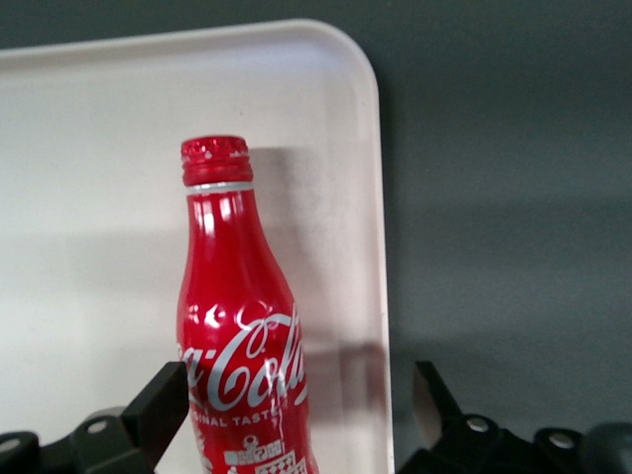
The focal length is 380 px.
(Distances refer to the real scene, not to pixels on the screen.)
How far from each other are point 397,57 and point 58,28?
0.17 metres

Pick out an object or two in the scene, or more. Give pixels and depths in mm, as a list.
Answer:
- tray (87, 197): 198 mm

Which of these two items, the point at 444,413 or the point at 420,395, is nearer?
the point at 444,413

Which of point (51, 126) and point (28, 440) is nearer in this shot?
point (28, 440)

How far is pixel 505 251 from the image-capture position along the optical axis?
0.18 meters

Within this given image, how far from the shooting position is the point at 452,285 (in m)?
0.19

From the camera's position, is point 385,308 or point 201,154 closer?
point 201,154

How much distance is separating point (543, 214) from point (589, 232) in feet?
0.08

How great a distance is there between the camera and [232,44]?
7.07 inches

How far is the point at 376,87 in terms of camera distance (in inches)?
6.77

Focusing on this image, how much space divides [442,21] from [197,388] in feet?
0.62

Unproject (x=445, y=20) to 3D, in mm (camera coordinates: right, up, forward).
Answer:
(60, 100, 174)

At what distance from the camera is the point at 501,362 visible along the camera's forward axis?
0.19 metres

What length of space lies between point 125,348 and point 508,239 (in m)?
0.21

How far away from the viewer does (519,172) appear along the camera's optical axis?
0.587 ft

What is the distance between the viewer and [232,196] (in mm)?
148

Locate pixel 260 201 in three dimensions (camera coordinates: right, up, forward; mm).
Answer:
(-28, 17, 190)

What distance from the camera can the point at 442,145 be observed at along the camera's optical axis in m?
0.18
